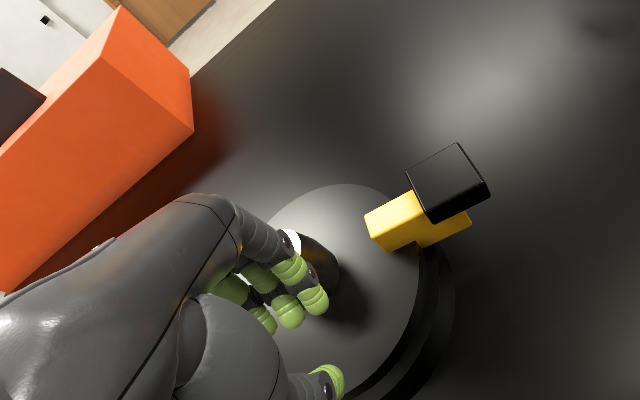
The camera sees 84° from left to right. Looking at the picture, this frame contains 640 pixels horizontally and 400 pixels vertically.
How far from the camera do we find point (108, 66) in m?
0.537

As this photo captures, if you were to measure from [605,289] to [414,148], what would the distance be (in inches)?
7.16

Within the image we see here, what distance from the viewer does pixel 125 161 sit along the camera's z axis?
0.642 meters

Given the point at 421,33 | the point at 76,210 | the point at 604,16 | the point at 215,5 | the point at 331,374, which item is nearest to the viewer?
the point at 331,374

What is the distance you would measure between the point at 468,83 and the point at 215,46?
383.7 cm

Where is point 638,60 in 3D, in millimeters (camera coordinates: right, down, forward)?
(232, -102, 261)

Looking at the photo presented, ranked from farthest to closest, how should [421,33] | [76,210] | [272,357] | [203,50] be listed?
[203,50] → [76,210] → [421,33] → [272,357]

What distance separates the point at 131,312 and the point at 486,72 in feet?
1.167

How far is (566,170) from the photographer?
0.818 feet

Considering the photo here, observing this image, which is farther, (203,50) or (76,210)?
(203,50)

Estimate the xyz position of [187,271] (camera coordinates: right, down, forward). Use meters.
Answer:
(-0.036, 0.019, 0.097)

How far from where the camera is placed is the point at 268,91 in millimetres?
566

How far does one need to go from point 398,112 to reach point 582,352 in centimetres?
25.8

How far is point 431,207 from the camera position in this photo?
198 mm

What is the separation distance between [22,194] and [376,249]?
678 mm

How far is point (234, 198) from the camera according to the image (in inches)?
18.26

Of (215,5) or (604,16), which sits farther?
(215,5)

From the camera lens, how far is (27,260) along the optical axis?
0.716 meters

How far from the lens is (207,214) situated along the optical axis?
12.1 centimetres

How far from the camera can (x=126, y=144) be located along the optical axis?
0.622 metres

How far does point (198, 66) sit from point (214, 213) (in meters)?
3.965

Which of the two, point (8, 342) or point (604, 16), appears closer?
point (8, 342)

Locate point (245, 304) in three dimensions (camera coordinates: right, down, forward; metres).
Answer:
(-0.041, 0.057, 0.196)
